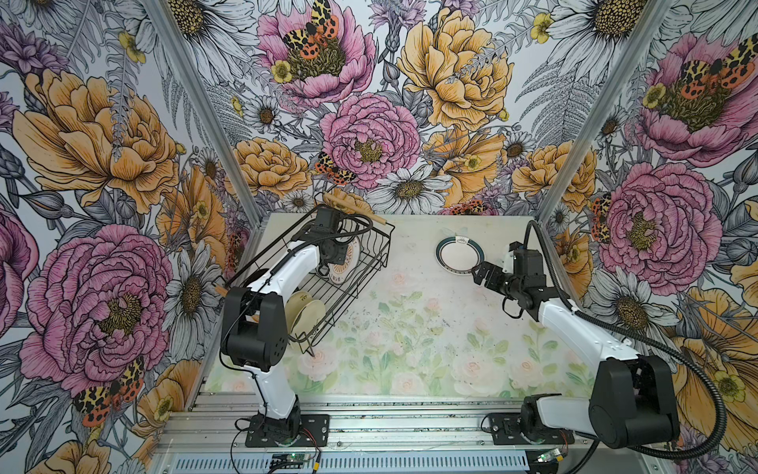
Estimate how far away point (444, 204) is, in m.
1.234
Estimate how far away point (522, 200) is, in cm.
122.5
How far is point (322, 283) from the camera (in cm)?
102.0
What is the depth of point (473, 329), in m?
0.937
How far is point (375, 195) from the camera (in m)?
1.192
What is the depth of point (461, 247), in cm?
114.8
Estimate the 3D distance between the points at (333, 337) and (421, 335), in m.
0.269
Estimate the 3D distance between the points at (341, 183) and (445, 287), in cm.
55.2
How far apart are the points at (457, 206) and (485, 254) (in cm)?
25.3
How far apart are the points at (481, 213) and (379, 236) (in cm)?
52.3
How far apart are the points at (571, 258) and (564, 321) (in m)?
0.649
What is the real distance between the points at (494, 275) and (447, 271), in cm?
27.2
